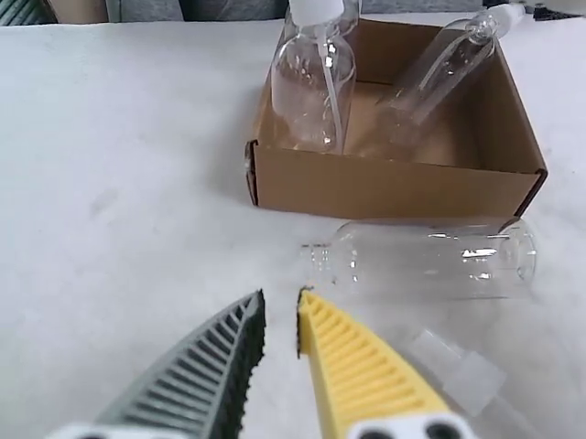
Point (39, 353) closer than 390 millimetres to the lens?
yes
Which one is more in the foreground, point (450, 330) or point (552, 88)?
point (450, 330)
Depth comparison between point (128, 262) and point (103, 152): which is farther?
point (103, 152)
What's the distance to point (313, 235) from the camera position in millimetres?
276 millimetres
